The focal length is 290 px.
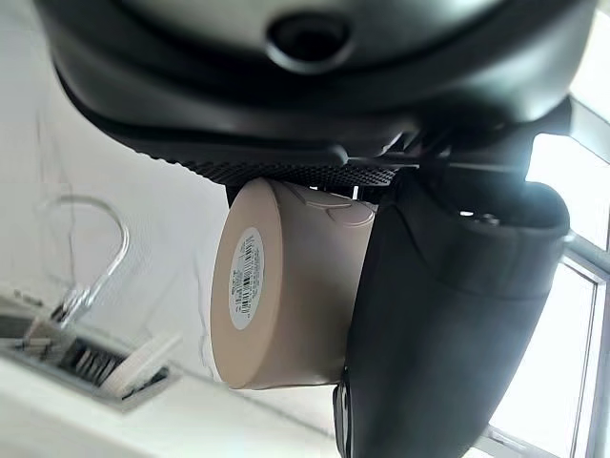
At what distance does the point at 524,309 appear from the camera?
5.7 centimetres

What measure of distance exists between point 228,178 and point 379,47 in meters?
0.066

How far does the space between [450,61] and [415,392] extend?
66 millimetres

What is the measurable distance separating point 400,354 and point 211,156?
2.40 inches

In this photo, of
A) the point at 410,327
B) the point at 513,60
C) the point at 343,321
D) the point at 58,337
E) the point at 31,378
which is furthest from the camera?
the point at 58,337

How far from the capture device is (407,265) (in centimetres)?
6.2

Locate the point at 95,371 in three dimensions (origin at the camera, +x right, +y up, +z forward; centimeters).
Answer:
(-48.2, -28.5, 62.6)

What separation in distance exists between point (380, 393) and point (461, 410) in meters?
0.018

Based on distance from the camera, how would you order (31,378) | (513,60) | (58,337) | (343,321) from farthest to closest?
(58,337) → (31,378) → (343,321) → (513,60)

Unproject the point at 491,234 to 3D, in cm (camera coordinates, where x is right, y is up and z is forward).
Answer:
(3.0, 0.1, 5.1)

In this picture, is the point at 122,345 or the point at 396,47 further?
the point at 122,345

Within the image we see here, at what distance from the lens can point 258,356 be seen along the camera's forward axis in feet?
0.260

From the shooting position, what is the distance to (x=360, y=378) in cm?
7.5

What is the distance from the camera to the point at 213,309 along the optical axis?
113 mm

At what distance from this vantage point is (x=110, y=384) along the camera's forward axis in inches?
17.24

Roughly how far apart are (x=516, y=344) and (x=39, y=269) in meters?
1.080

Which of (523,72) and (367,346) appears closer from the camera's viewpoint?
(523,72)

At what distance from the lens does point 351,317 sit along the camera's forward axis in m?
0.082

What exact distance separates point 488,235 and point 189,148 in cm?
6.1

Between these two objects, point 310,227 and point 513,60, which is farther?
point 310,227

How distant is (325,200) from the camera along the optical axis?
0.094 m

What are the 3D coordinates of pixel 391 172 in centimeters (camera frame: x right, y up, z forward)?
(2.2, 2.1, 8.9)

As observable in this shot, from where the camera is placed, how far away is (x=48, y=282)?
78.0cm
